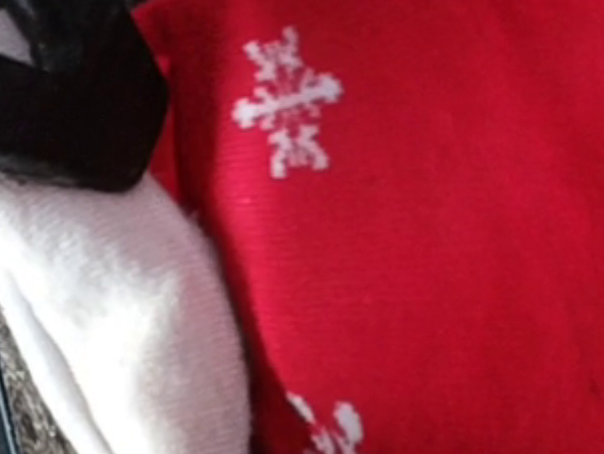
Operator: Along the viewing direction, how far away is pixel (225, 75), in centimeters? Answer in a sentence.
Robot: The distance between the lens and pixel (225, 75) is 7.0 cm.
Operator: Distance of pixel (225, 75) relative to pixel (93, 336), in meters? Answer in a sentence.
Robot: The distance of pixel (93, 336) from pixel (225, 75) is about 0.031 m.
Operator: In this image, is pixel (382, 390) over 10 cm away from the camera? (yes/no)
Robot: No
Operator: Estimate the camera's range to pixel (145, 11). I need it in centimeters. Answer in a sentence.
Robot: The distance from the camera to pixel (145, 11) is 7.9 cm.
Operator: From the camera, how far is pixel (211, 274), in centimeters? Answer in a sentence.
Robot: The z-distance from the camera to pixel (211, 274) is 7.2 cm.
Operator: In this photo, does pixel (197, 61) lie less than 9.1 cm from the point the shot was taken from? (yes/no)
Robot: Yes
